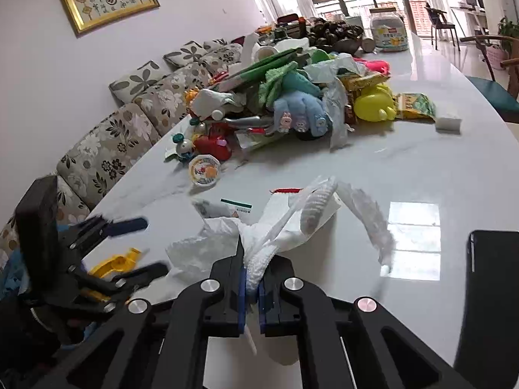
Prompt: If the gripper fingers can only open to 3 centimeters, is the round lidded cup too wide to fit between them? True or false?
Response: true

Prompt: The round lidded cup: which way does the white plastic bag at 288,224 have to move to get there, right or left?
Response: left

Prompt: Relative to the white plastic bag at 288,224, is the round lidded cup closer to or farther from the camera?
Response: farther

